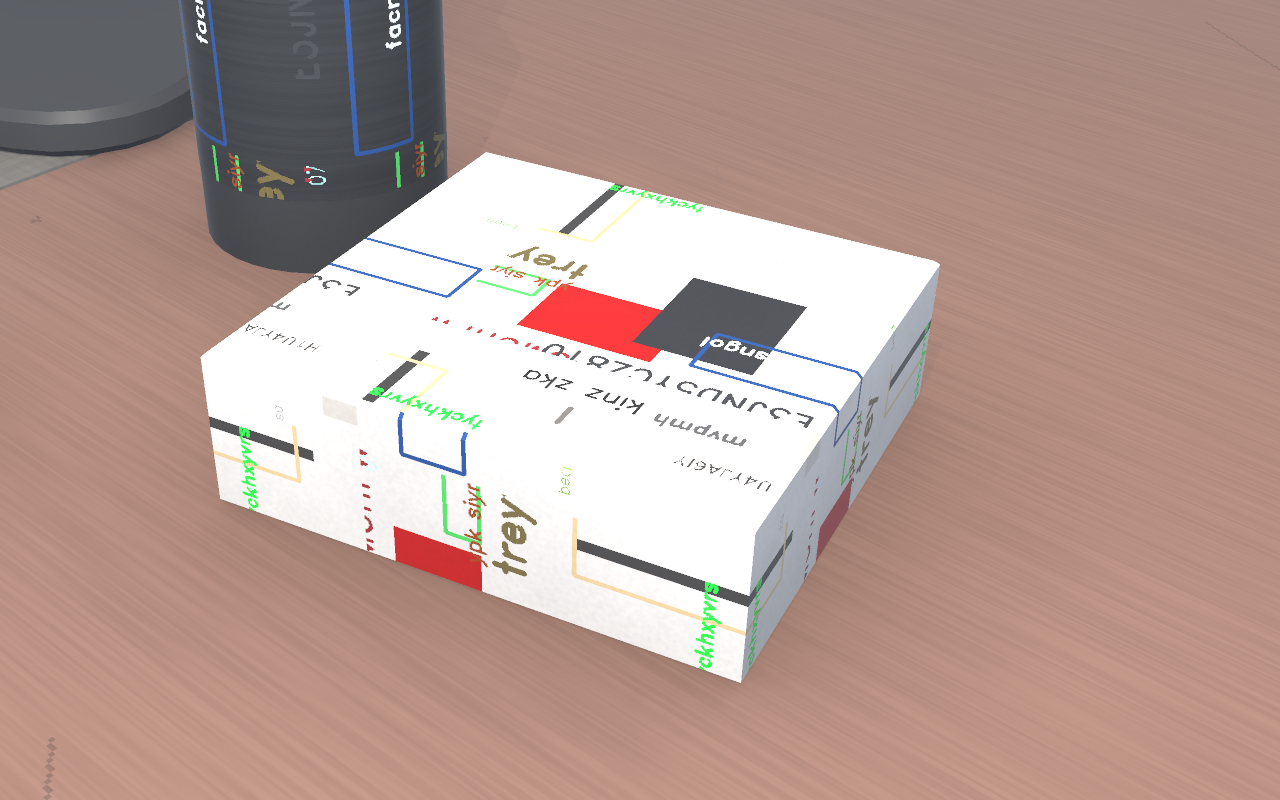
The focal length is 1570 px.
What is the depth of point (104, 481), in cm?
23.7
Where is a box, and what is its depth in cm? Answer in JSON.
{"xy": [581, 401], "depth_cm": 21.2}
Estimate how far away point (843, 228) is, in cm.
31.6
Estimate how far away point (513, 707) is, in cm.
20.0
